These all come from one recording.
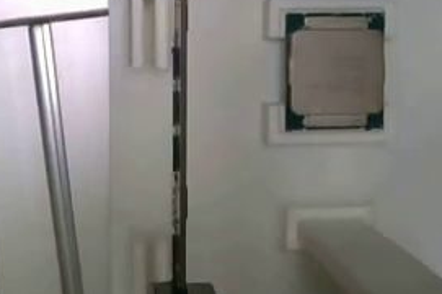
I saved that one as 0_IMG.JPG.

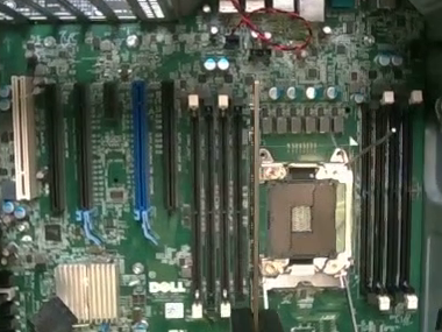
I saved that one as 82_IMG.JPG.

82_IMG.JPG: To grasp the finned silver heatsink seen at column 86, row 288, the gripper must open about 4.4 centimeters.
